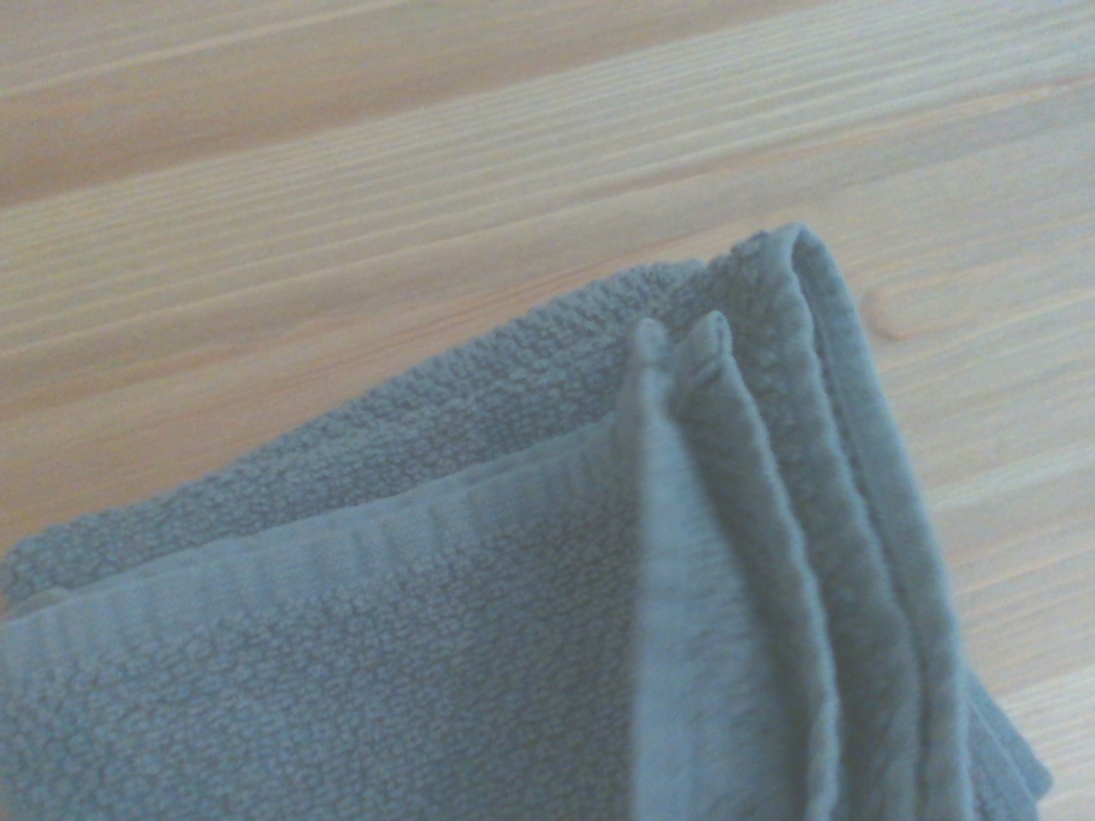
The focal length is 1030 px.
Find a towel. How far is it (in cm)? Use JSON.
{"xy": [606, 565], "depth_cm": 25.4}
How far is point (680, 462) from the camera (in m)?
0.26
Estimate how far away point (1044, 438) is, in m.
0.27
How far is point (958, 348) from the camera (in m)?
0.28
